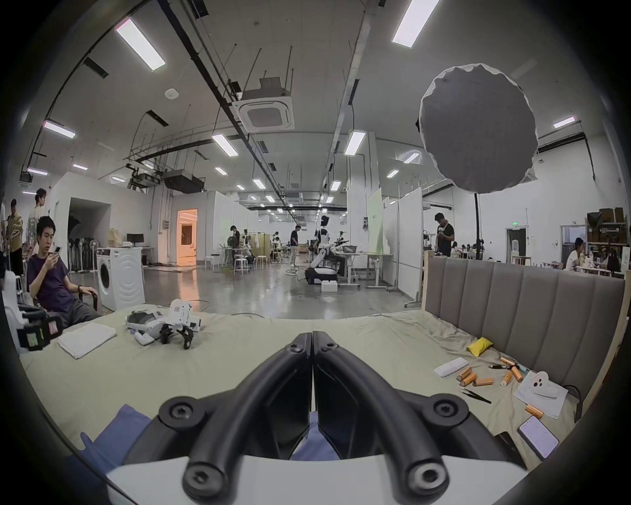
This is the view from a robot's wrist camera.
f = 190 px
Hey, which is nearer the camera, the spot at (x=304, y=312) or the spot at (x=217, y=161)? That's the spot at (x=304, y=312).
how about the spot at (x=283, y=127), is it farther than 5 metres from the camera
(yes/no) No
Of the spot at (x=200, y=199) and the spot at (x=400, y=241), which lies nearer to the camera? I'd say the spot at (x=400, y=241).
In this image, which is closer: the spot at (x=415, y=221) or the spot at (x=208, y=372)? The nearer one is the spot at (x=208, y=372).
For the log: distance between the spot at (x=304, y=312) and the spot at (x=415, y=221)? Use m. Roughly is fine. Around 2.1 metres.
Find the distance between the spot at (x=283, y=127) and the spot at (x=217, y=161). Use m. Roughly is fine. Close to 4.6 metres.
